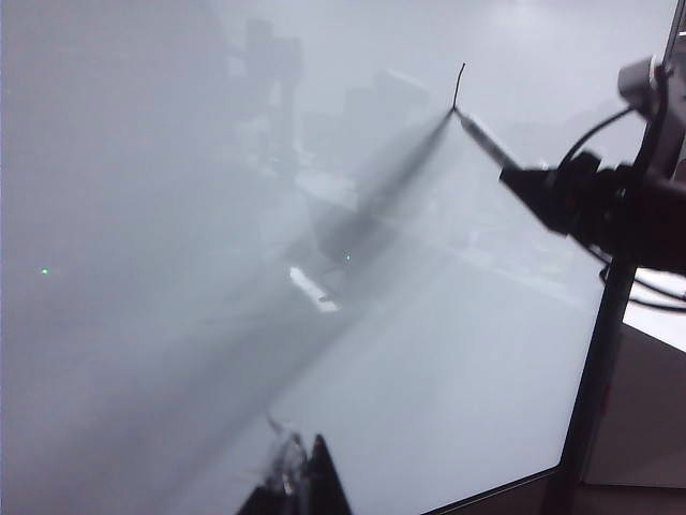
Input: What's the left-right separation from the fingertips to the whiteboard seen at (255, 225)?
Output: 7.1 centimeters left
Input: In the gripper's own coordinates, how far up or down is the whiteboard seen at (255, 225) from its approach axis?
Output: 8.7 centimeters down
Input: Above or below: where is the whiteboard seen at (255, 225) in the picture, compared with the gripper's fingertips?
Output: above
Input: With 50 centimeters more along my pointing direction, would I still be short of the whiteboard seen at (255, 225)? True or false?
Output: false
